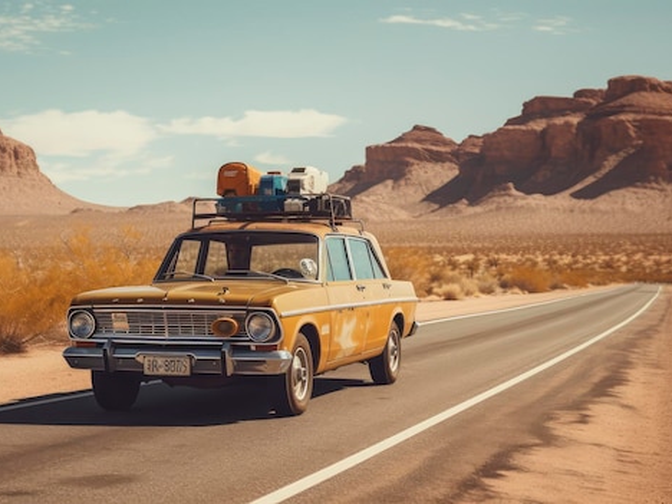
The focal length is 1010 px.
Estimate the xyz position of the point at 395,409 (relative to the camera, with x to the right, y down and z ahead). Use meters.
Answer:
(0.61, 1.61, 10.32)

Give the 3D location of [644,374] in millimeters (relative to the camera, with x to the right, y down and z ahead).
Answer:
(4401, 1745, 14597)

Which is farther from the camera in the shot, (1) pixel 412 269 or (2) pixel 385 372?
(1) pixel 412 269

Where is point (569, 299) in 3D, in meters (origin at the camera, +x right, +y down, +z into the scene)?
(9.25, 1.88, 40.42)

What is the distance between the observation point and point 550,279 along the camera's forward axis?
5525cm

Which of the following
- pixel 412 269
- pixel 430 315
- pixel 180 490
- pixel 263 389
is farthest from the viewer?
pixel 412 269

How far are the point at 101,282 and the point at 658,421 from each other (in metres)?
11.9

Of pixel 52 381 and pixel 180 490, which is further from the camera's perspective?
pixel 52 381

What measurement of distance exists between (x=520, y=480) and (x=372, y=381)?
555 centimetres

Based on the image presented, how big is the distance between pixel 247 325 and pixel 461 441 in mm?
2100

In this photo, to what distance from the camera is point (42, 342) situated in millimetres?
18582

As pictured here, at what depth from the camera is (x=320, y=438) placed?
8516 mm

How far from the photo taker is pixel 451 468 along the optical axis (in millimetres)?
7399

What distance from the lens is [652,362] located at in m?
16.4

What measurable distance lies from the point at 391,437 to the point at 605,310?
79.6ft

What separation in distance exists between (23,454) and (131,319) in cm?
195

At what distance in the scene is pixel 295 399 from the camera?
31.0ft

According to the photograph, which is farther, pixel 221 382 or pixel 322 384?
pixel 322 384

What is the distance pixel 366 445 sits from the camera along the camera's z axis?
8.23 m

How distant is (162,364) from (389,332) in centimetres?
402

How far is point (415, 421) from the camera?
31.3ft

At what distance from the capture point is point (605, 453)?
8.38 m

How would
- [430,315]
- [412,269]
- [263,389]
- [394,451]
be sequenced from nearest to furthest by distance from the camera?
1. [394,451]
2. [263,389]
3. [430,315]
4. [412,269]
